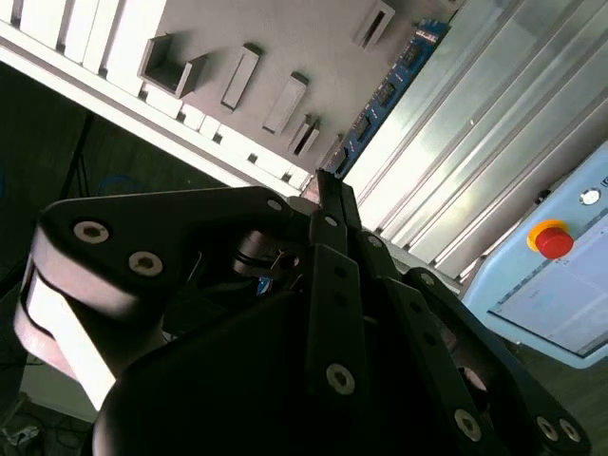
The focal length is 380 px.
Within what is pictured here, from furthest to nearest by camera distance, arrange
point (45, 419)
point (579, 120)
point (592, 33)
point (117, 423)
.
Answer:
point (45, 419), point (579, 120), point (592, 33), point (117, 423)

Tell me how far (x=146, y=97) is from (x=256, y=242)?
314 millimetres

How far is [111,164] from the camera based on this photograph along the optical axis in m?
1.296

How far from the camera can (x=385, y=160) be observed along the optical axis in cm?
37.5

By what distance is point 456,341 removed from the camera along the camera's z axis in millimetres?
109

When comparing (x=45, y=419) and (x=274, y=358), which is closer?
(x=274, y=358)

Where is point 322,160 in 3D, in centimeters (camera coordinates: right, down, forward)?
(1.9, -6.4, 37.3)

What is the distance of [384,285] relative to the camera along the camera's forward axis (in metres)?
0.104

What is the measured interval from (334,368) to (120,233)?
0.051 m

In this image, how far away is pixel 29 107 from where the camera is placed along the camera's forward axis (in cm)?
121.7

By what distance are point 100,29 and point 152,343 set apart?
356 millimetres

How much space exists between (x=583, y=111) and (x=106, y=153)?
4.334ft

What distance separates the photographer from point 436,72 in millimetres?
330

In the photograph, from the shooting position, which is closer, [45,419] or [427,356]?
[427,356]

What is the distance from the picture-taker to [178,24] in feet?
1.039

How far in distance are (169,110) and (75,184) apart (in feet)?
3.681

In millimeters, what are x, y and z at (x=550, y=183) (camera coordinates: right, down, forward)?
(250, -41, 376)

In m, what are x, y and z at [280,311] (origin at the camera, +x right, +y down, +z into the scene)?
(-0.005, 0.019, 0.084)

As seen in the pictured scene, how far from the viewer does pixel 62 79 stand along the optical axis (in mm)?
352

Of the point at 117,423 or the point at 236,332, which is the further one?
the point at 236,332

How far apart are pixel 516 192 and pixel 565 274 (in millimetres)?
102

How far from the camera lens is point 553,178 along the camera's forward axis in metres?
0.373

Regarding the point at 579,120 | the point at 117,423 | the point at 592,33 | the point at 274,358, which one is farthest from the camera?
the point at 579,120
